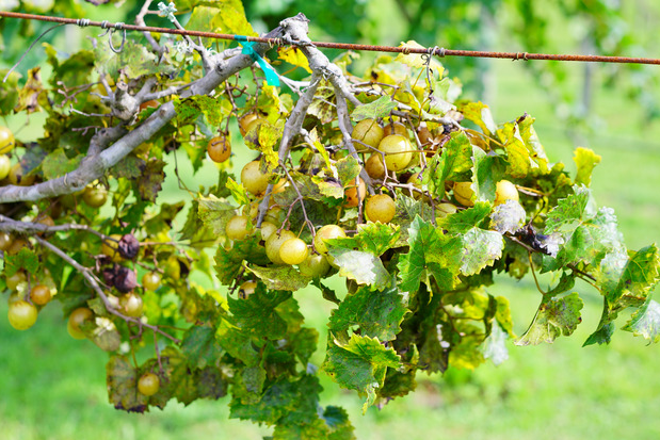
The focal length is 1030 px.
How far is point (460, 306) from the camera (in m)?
0.89
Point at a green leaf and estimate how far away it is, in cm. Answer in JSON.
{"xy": [624, 284], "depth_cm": 72.5}
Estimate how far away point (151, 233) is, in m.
0.99
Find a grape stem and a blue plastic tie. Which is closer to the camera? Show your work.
Grape stem: pixel (100, 291), depth ≈ 90.8 cm
Blue plastic tie: pixel (259, 61), depth ≈ 77.6 cm
Comparison: 77.6 < 90.8
Closer to the camera: blue plastic tie
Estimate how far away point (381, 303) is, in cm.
71.9
